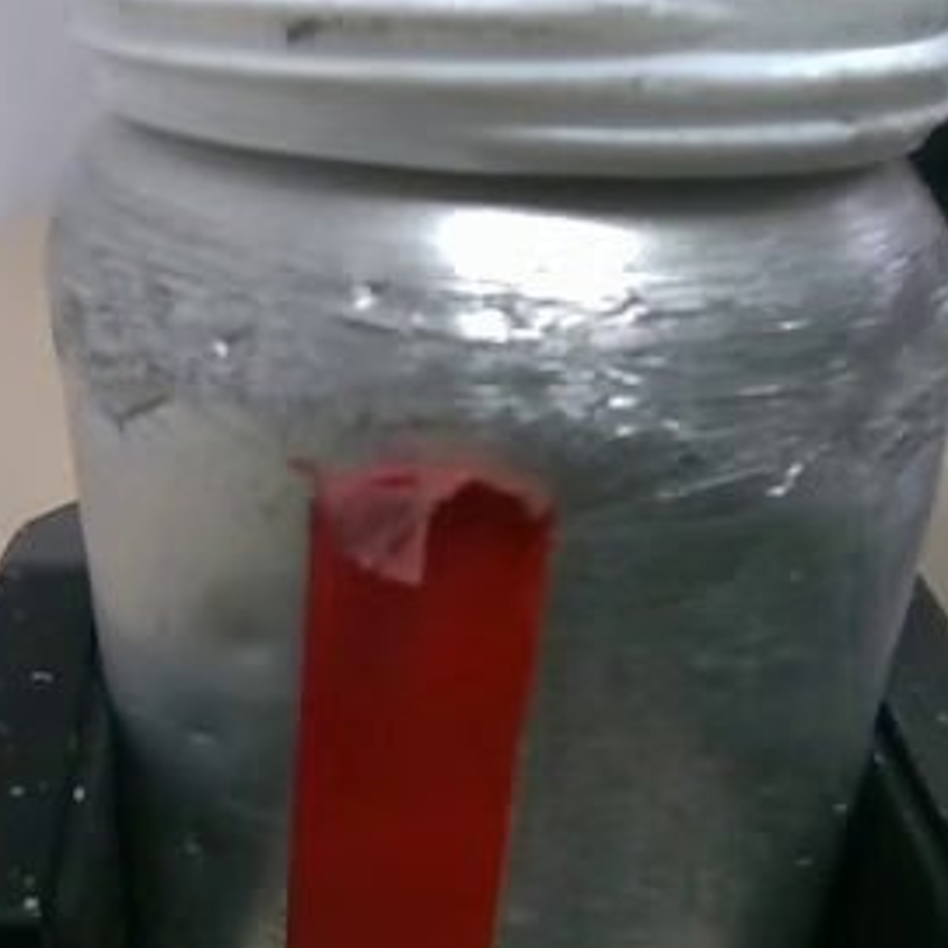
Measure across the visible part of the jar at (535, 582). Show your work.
True span ≈ 3.8 cm
Edge pixels: (94, 566), (908, 597)
Span in the image = √((908 - 94)² + (597 - 566)²) = 815 px
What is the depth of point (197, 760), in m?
0.064
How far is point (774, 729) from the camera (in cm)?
6.1
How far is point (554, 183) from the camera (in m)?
0.056
